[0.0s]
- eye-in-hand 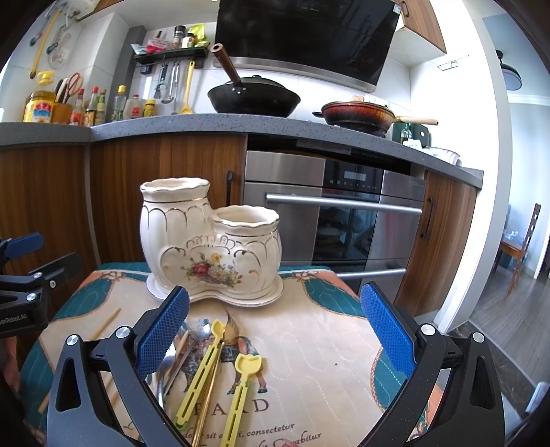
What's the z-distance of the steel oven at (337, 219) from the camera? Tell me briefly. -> Approximately 56.1 centimeters.
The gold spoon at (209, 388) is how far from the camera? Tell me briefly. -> Depth: 13.2 centimeters.
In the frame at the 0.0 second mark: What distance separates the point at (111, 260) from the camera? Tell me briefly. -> Maybe 49.7 centimeters.
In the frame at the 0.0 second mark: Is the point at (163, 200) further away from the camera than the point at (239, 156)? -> No.
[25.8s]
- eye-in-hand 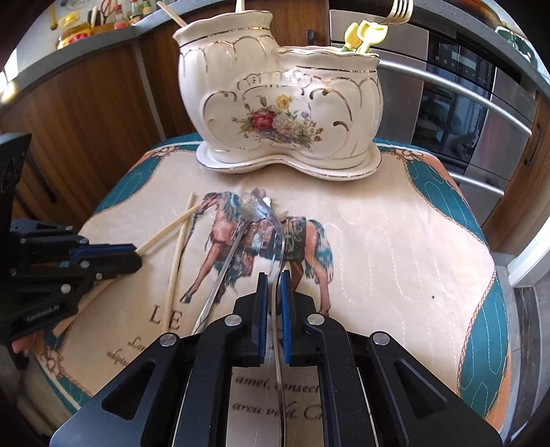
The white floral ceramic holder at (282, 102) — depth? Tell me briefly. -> 13.0 centimeters from the camera.
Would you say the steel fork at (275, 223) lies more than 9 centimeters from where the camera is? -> Yes.
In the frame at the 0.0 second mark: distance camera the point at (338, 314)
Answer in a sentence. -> I'd say 24.7 centimeters.
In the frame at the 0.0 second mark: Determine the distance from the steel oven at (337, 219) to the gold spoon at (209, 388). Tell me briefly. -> roughly 50.7 centimeters
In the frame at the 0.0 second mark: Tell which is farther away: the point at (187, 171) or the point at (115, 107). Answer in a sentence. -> The point at (115, 107), it's more distant.
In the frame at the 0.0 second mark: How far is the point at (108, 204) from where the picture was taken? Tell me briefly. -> About 45.0 centimeters from the camera.
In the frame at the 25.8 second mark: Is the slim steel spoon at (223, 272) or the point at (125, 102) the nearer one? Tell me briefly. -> Going with the slim steel spoon at (223, 272).
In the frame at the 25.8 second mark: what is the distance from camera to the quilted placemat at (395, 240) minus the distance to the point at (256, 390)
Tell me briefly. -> About 5.1 centimeters.
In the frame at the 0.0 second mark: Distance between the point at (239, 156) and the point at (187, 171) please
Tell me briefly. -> Roughly 12.8 centimeters.
